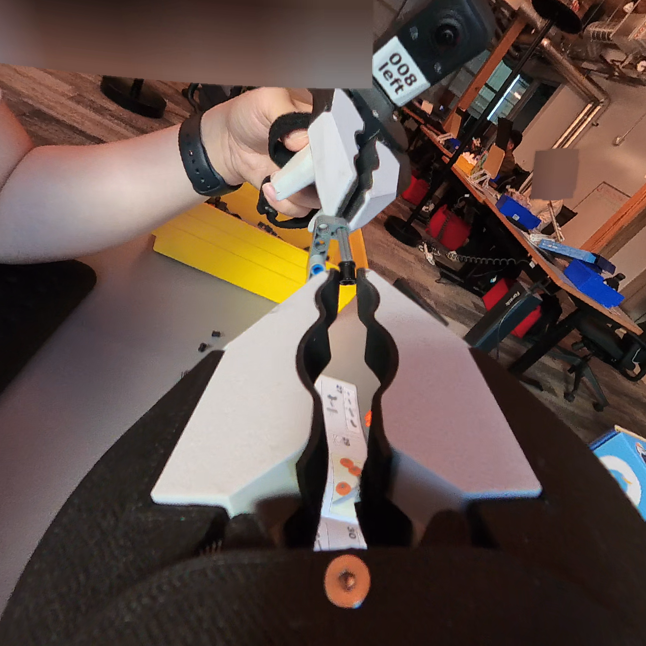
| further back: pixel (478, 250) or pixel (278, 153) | Pixel (478, 250) |
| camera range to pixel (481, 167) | 3.5 metres |
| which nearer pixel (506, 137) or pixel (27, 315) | Pixel (27, 315) |
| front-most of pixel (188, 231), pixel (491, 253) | Pixel (188, 231) |
